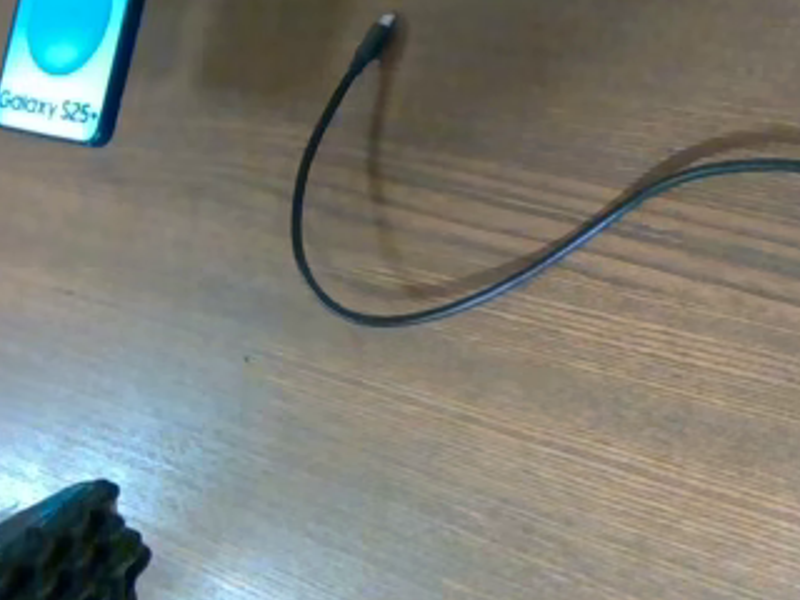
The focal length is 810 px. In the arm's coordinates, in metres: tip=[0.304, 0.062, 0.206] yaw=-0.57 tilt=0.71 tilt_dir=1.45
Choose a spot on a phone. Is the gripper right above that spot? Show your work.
Phone: at (81, 3)
Spot straight below the gripper: (723, 445)
Gap right in the image ≈ -0.261 m
Gap up in the image ≈ 0.184 m
Image right, in the arm's axes = (cos(yaw), sin(yaw)) = (cos(-0.57), sin(-0.57)) = (0.842, -0.540)
Image up, in the arm's axes = (-sin(yaw), cos(yaw)) = (0.540, 0.842)
Move = gap right × image right + gap up × image up = -0.261 × (0.842, -0.540) + 0.184 × (0.540, 0.842) = (-0.120, 0.296) m
New position = tip + move = (0.304, 0.062) + (-0.120, 0.296) = (0.184, 0.358) m
Distance to move = √((-0.120)² + 0.296²) = 0.319 m
Lined up (within 0.02 m)? 0.319 ≥ 0.02, so no
